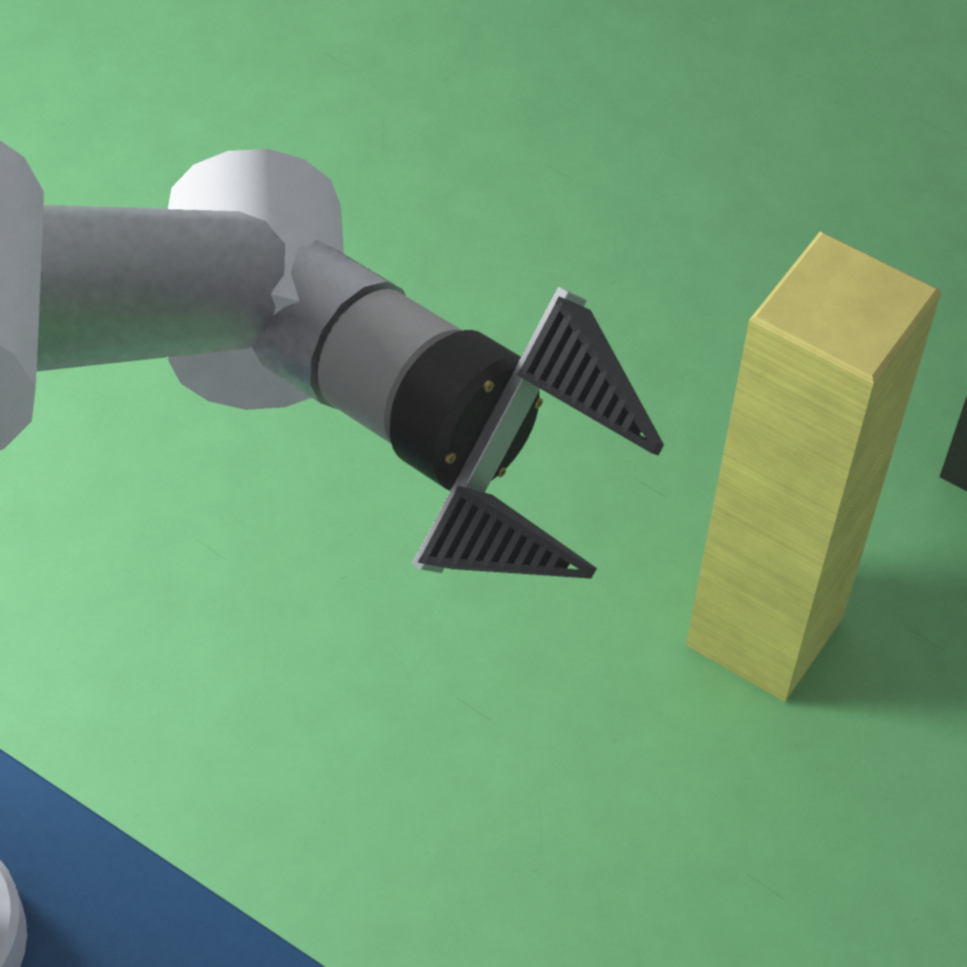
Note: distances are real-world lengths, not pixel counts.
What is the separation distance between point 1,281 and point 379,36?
6.646 ft

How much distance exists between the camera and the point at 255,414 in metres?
2.31

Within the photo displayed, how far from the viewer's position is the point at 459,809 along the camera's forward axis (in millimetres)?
2042

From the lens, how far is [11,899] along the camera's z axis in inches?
44.40

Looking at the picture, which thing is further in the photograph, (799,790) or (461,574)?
(461,574)

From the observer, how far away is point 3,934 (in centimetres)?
111.6

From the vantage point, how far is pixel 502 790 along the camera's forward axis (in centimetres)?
205.6

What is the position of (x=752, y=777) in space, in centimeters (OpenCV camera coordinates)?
(26.1, 28.5, 207.0)

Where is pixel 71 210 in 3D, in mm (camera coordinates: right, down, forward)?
(-155, -103, 804)

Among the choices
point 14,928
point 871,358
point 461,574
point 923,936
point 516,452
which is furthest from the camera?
point 461,574

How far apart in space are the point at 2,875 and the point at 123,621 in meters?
1.03

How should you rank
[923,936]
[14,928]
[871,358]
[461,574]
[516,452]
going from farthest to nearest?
1. [461,574]
2. [923,936]
3. [871,358]
4. [14,928]
5. [516,452]

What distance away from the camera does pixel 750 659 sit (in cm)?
209.8

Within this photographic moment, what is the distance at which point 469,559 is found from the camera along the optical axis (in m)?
0.89

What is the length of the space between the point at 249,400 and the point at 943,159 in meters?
1.75

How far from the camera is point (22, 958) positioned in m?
1.14

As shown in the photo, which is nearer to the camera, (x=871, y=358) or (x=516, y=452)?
(x=516, y=452)

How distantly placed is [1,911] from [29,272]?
50.9cm

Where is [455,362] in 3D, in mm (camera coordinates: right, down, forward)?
(-11, -51, 891)

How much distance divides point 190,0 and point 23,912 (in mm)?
1761

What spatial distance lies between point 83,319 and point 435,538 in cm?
19.5

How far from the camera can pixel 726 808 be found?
2.05 metres
